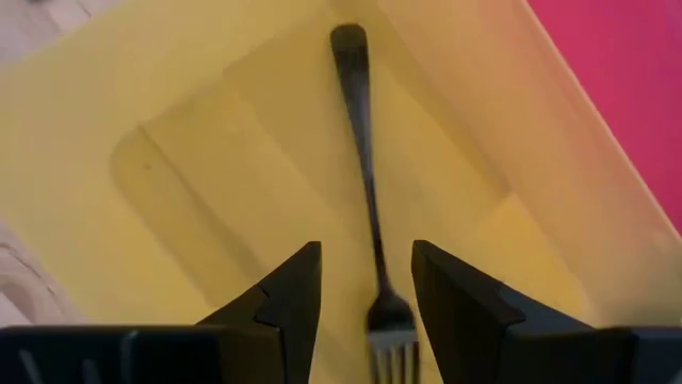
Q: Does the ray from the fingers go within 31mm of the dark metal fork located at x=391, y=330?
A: nope
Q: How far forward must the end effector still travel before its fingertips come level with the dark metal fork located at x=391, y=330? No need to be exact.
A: That'd be 0.05m.
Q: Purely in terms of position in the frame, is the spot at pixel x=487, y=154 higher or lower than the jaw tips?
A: The spot at pixel x=487, y=154 is higher in the frame.
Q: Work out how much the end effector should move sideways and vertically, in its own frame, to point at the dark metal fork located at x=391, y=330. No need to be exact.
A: Go 0.02m to the right and 0.07m down.
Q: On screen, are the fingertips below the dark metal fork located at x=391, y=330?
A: Nope.
